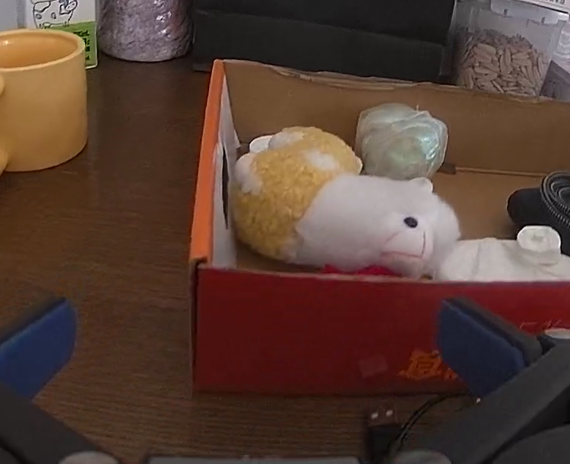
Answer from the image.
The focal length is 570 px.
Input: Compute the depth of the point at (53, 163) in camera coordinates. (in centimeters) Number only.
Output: 36.7
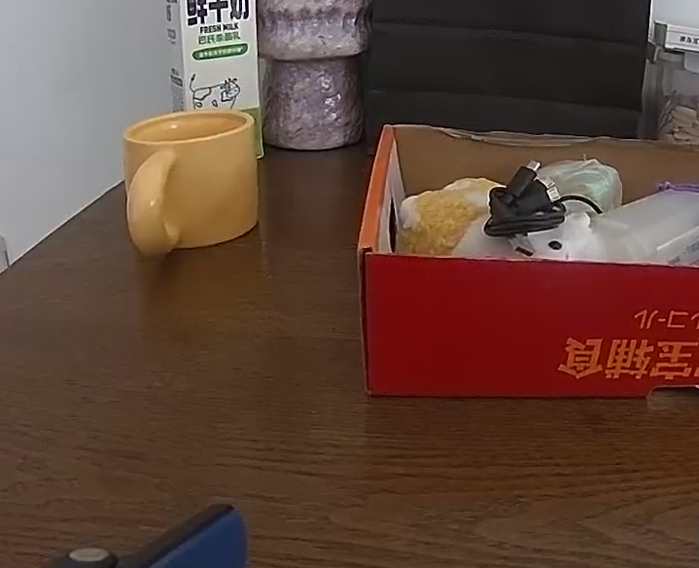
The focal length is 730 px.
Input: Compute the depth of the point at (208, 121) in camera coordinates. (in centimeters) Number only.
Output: 53.3
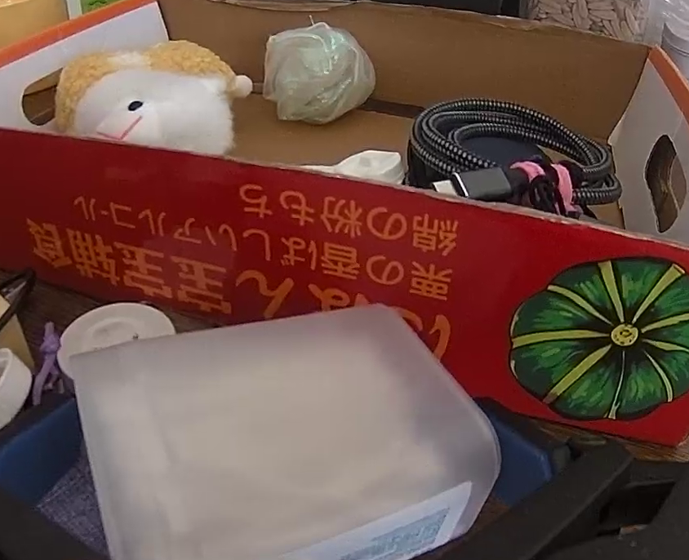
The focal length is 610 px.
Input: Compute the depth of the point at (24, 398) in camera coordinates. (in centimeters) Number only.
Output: 14.5
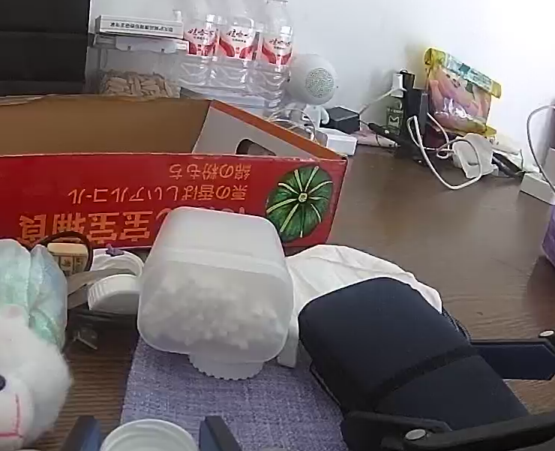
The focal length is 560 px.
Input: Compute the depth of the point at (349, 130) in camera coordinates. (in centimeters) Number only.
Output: 92.1
